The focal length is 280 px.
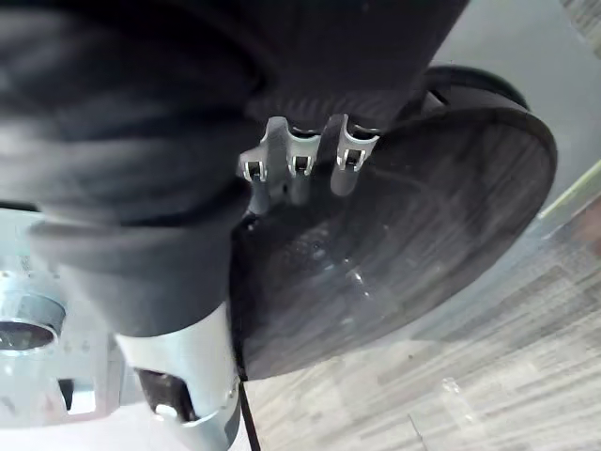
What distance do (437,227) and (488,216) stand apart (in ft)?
0.17

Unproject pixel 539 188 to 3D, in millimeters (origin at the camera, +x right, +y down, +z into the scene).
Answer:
(224, -44, 254)

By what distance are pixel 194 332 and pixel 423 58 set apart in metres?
0.08

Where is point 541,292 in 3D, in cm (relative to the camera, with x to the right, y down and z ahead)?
(45.4, 10.2, 51.1)

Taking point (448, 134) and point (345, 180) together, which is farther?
point (448, 134)

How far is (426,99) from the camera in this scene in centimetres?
17.4

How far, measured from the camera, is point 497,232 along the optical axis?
0.32 metres

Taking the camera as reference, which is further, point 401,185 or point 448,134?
point 401,185

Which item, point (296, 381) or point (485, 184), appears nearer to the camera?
point (485, 184)

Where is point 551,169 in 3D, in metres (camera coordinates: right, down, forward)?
(0.219, -0.057, 0.236)

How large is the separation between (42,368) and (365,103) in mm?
312

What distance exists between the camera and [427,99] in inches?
6.86

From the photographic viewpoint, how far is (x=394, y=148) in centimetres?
19.2

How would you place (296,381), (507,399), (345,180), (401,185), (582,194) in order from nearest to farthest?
(345,180), (401,185), (582,194), (507,399), (296,381)

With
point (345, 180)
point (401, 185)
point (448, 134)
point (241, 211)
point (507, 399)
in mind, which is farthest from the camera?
point (507, 399)

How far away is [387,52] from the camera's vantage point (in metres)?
0.06

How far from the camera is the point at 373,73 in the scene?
69mm

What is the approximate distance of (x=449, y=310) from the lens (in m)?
0.65

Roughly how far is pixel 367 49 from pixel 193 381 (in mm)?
86

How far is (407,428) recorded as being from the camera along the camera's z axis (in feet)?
2.39

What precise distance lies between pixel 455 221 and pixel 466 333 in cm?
44.6

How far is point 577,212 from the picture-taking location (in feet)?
1.55

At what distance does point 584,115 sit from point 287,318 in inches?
15.53
